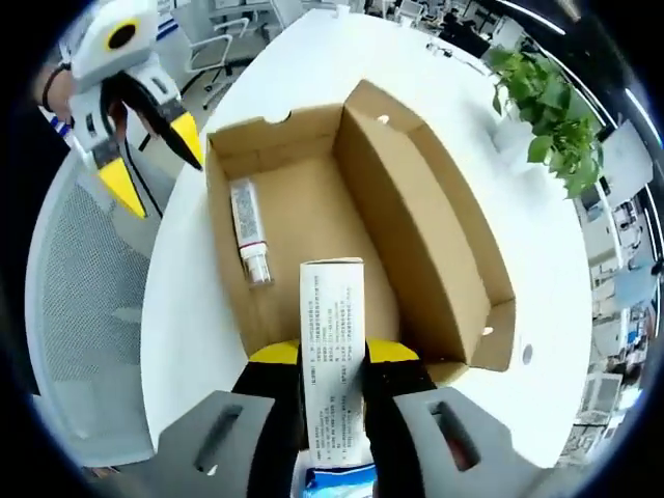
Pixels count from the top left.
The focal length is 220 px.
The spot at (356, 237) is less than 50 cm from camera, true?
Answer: Yes.
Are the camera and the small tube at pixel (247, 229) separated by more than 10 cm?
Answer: Yes.
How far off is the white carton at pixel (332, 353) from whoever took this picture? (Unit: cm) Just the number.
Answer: 8.6
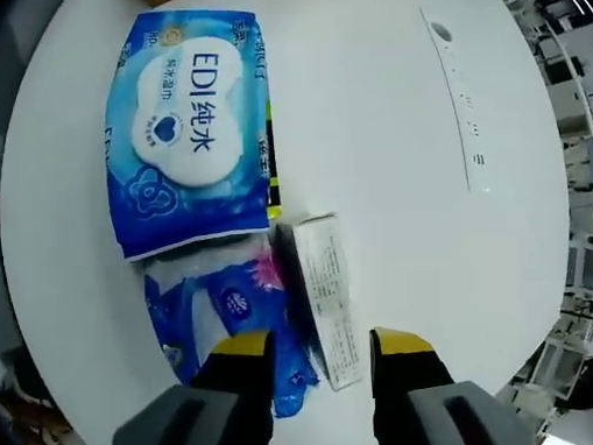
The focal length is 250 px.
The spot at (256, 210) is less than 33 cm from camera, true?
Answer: Yes.
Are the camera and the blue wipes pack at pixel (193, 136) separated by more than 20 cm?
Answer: No.
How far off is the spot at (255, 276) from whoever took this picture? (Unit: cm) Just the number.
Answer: 14.3
